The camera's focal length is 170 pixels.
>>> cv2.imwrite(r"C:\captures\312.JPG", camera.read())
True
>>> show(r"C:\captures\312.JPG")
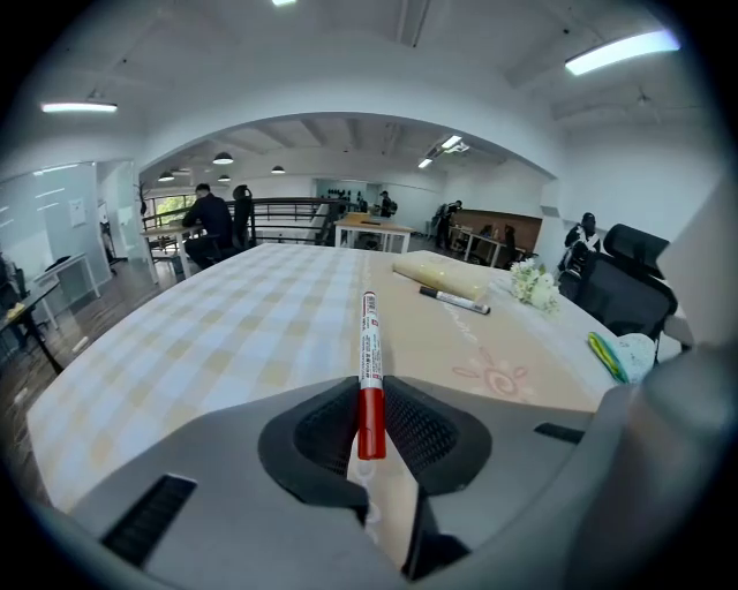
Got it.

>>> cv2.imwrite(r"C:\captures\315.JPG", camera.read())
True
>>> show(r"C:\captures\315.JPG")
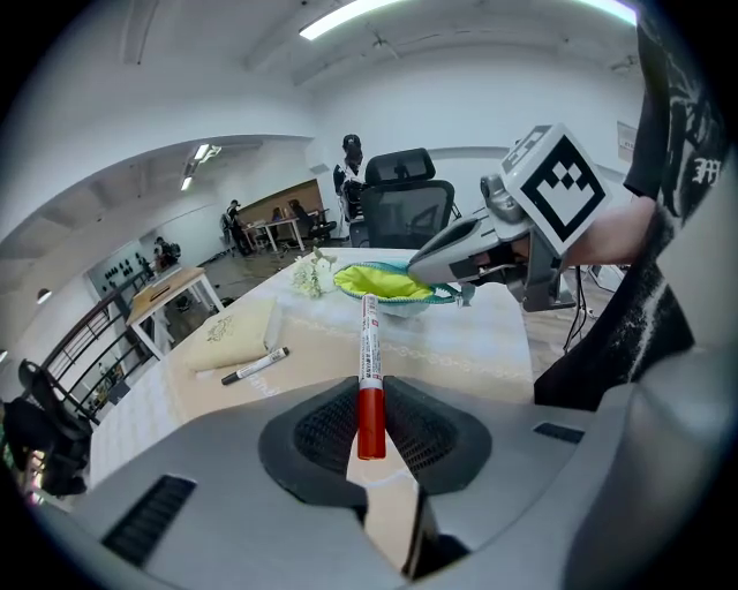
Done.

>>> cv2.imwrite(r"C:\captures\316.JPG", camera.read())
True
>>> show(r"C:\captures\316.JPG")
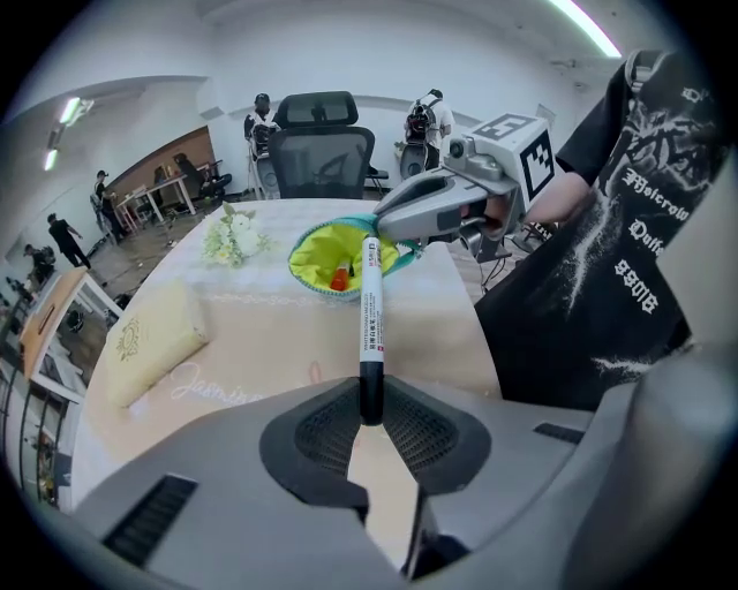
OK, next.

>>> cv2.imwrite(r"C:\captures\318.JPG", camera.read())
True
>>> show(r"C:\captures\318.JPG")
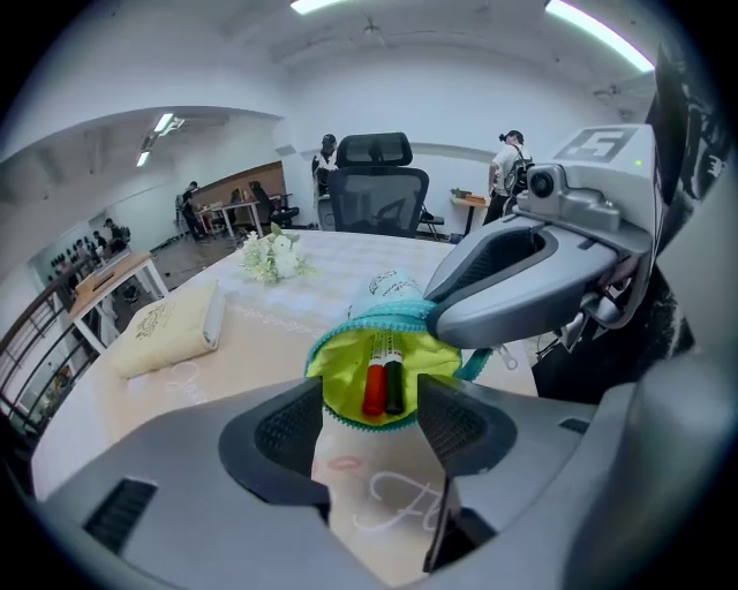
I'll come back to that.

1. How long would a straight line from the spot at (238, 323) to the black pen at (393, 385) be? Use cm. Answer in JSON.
{"answer_cm": 29.0}
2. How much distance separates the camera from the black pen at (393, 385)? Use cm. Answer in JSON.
{"answer_cm": 10.5}
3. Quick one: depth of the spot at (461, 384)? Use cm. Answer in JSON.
{"answer_cm": 5.6}
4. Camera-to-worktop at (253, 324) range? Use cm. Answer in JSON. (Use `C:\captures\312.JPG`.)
{"answer_cm": 22.8}
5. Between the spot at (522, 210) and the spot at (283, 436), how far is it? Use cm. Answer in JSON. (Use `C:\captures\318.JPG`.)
{"answer_cm": 21.1}
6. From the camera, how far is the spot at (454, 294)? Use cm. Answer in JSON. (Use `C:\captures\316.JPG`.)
{"answer_cm": 32.3}
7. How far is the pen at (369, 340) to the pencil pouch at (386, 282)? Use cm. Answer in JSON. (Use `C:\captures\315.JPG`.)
{"answer_cm": 8.6}
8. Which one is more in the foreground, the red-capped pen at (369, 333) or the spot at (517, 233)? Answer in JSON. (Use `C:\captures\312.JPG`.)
{"answer": "red-capped pen at (369, 333)"}
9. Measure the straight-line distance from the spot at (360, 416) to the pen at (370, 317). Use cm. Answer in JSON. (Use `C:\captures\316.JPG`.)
{"answer_cm": 7.2}
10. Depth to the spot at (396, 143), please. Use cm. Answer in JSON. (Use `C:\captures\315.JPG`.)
{"answer_cm": 237.9}
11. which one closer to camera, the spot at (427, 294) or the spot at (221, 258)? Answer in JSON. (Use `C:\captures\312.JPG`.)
{"answer": "spot at (427, 294)"}
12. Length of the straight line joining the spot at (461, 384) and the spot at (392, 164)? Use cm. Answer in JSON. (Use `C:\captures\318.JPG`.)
{"answer_cm": 96.4}
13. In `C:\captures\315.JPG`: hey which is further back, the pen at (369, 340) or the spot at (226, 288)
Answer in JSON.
{"answer": "spot at (226, 288)"}
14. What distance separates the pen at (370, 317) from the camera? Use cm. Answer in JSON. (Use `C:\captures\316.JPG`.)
{"answer_cm": 12.9}
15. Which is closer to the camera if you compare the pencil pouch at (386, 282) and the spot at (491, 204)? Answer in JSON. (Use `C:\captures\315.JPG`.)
{"answer": "spot at (491, 204)"}
